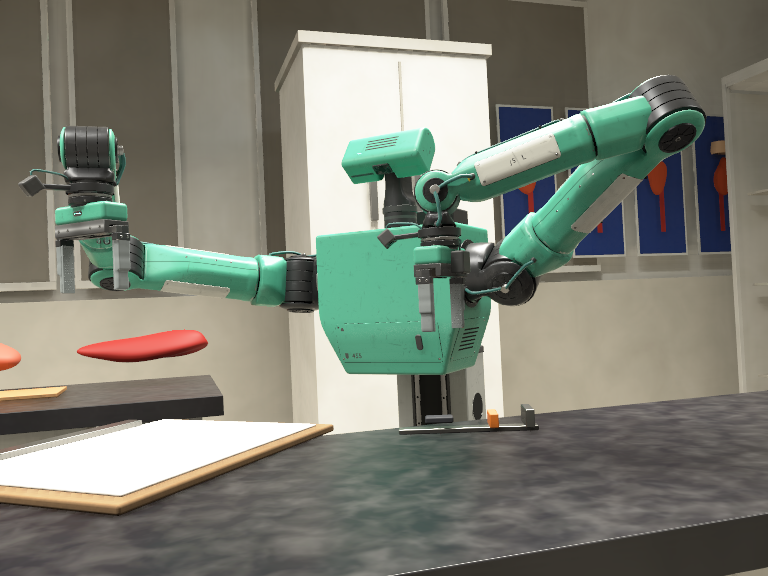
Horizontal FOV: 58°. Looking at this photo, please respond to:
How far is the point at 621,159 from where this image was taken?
43.70 inches

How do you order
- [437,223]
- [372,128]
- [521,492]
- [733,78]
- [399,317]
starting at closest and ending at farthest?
[521,492]
[437,223]
[399,317]
[372,128]
[733,78]

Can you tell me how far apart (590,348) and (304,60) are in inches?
101.57

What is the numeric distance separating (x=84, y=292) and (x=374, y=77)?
74.04 inches

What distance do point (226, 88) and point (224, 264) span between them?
104.97 inches

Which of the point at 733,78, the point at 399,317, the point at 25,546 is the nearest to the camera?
the point at 25,546

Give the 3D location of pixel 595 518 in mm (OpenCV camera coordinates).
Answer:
(197, 214, 642)

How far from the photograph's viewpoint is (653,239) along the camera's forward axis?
449.6 cm

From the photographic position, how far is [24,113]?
11.416ft

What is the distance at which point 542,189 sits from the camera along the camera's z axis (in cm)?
426.9

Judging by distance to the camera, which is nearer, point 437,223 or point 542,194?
point 437,223

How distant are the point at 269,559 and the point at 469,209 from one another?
264.0cm

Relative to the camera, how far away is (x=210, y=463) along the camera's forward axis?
88.6 cm

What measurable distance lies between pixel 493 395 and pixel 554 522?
2.51m

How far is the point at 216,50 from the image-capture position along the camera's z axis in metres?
3.84

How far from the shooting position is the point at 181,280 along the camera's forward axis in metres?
1.42

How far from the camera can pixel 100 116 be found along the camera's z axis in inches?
141.11

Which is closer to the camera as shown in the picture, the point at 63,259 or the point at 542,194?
the point at 63,259

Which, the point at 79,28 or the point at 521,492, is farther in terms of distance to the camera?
the point at 79,28

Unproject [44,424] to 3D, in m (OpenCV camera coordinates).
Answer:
(-0.787, 0.316, 1.600)

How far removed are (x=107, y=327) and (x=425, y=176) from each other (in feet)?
9.50

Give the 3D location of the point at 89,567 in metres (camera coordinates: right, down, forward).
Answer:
(-0.245, 0.233, 0.575)

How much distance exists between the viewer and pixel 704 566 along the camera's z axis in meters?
0.61
